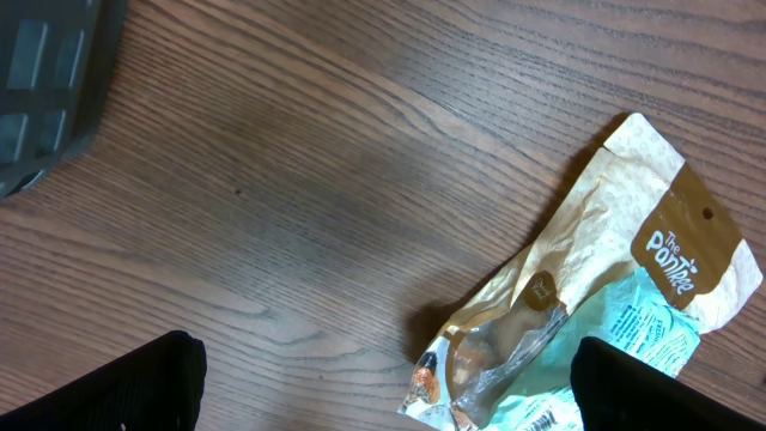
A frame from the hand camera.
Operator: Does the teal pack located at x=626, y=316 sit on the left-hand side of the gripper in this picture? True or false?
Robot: false
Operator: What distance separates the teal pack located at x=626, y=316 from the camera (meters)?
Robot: 0.198 metres
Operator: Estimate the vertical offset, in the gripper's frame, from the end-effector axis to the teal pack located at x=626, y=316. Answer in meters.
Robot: 0.061 metres down
